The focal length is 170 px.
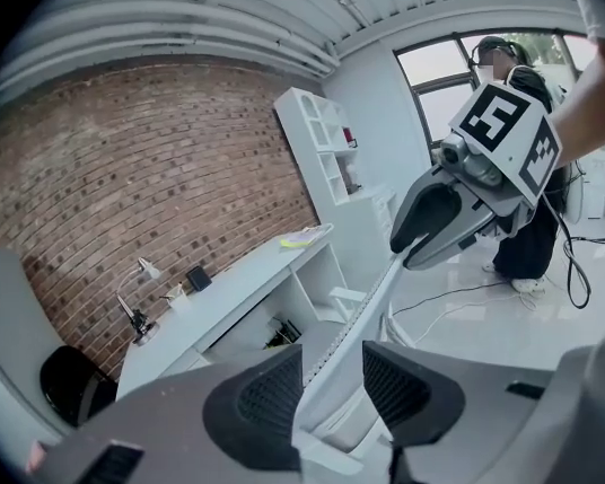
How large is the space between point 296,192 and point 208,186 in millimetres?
804

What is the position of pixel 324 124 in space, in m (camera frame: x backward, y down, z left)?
(-1.496, -1.162, -0.183)

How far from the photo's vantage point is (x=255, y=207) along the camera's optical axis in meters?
1.331

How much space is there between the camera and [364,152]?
217.3 centimetres

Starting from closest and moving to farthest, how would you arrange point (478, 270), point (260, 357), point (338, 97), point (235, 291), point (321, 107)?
1. point (260, 357)
2. point (235, 291)
3. point (478, 270)
4. point (321, 107)
5. point (338, 97)

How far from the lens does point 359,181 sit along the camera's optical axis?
230.1 cm

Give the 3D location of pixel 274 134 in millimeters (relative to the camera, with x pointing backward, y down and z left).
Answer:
(-1497, -1019, 284)

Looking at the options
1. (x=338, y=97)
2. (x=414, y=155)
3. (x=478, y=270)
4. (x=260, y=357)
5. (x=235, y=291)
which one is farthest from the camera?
(x=338, y=97)

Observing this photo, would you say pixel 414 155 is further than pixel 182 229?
Yes

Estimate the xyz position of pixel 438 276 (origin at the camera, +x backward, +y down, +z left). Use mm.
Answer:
(-1096, 275, -1102)

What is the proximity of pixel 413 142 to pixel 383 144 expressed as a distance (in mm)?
409

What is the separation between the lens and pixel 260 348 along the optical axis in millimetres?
1125

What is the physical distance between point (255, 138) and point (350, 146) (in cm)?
121.4

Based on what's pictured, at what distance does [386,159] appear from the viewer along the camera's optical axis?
2025mm

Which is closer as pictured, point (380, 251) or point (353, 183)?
point (380, 251)

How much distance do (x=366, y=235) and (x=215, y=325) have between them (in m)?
1.345

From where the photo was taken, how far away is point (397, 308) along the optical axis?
1.048 metres

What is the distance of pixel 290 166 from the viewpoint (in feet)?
5.288

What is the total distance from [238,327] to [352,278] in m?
1.158

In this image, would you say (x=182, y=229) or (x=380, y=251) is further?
(x=380, y=251)

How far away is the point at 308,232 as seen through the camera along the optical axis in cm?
96.3

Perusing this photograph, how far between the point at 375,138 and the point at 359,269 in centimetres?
180.5

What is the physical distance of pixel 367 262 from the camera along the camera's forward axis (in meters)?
1.599
